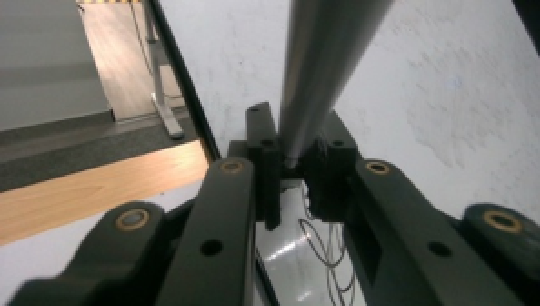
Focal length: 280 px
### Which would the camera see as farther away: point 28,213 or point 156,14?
point 28,213

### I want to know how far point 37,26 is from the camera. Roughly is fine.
43 inches

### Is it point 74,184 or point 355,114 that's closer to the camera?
point 355,114

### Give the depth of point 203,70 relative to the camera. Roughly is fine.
5 inches

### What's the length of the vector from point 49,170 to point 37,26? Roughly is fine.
23 inches

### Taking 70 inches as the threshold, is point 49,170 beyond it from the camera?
no

